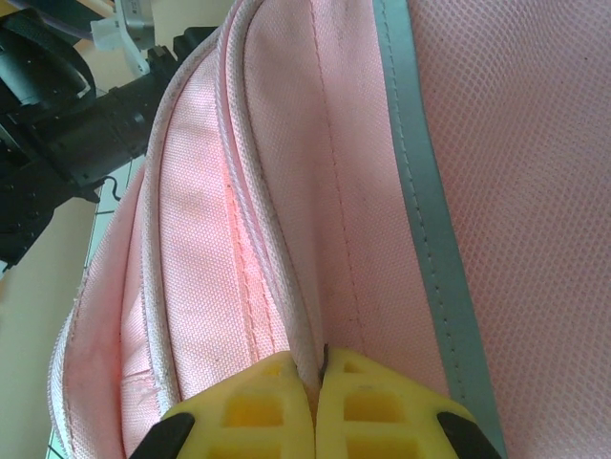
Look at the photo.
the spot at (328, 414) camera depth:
6 centimetres.
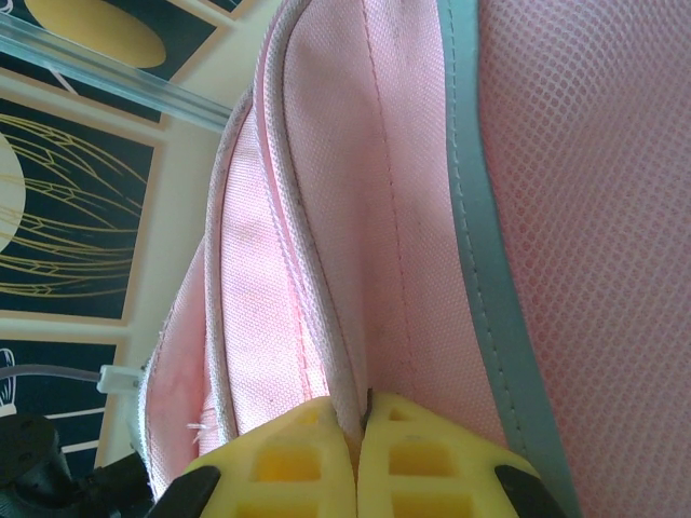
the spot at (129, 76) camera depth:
70 centimetres.
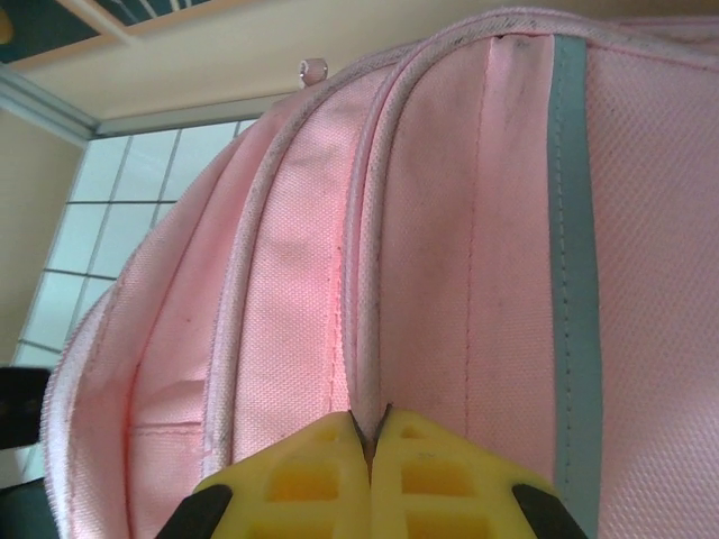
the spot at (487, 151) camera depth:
13 centimetres.
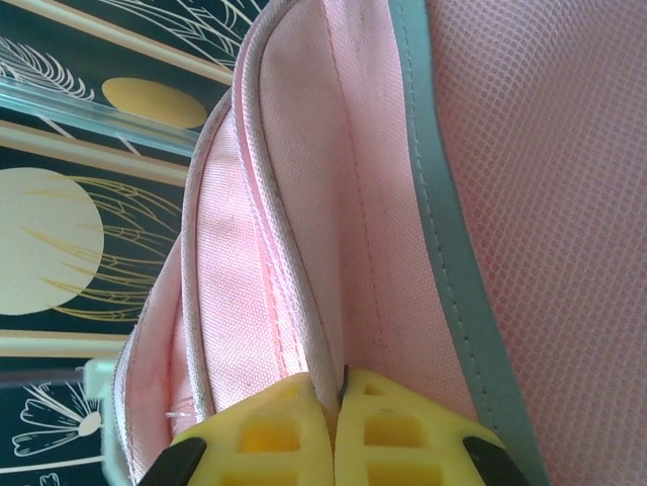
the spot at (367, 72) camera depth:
11 centimetres.
